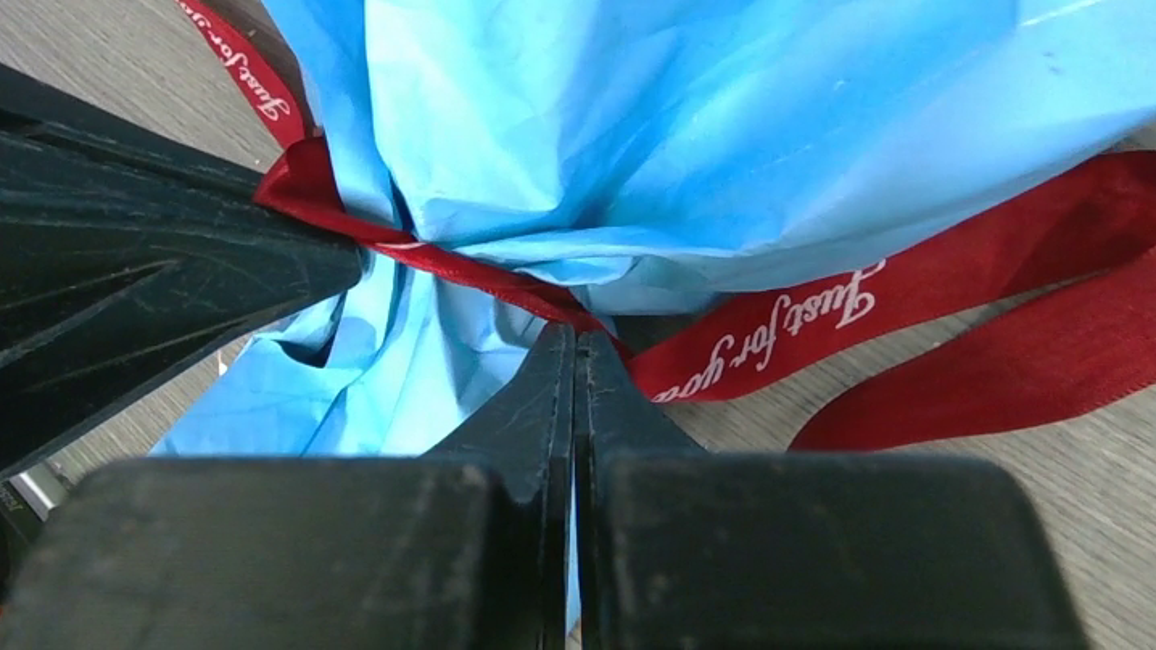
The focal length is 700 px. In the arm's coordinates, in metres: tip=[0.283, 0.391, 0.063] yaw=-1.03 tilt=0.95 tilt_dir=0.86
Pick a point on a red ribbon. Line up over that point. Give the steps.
Red ribbon: pixel (1124, 232)
Spot straight below the gripper: (631, 331)
Gap right in the picture ≈ 0.107 m
Gap up in the picture ≈ 0.024 m
Picture right, in the arm's axes = (cos(yaw), sin(yaw)) = (cos(-1.03), sin(-1.03)) = (0.515, -0.857)
Picture up, in the arm's axes = (-sin(yaw), cos(yaw)) = (0.857, 0.515)
Move = gap right * picture right + gap up * picture up = 0.107 * (0.515, -0.857) + 0.024 * (0.857, 0.515) = (0.076, -0.079) m
Target = tip + move = (0.283, 0.391) + (0.076, -0.079) = (0.359, 0.312) m
Length of the move = sqrt(0.076^2 + (-0.079)^2) = 0.110 m
Lined up before moving (within 0.02 m)? 0.110 >= 0.02, so no
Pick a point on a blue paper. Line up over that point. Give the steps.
Blue paper: pixel (678, 87)
Spot straight below the gripper: (631, 331)
Gap right in the picture ≈ 0.028 m
Gap up in the picture ≈ 0.047 m
Picture right, in the arm's axes = (cos(yaw), sin(yaw)) = (cos(-1.03), sin(-1.03)) = (0.515, -0.857)
Picture up, in the arm's axes = (-sin(yaw), cos(yaw)) = (0.857, 0.515)
Move = gap right * picture right + gap up * picture up = 0.028 * (0.515, -0.857) + 0.047 * (0.857, 0.515) = (0.055, 0.000) m
Target = tip + move = (0.283, 0.391) + (0.055, 0.000) = (0.338, 0.391) m
Length of the move = sqrt(0.055^2 + 0.000^2) = 0.055 m
Lined up before moving (within 0.02 m)? 0.055 >= 0.02, so no
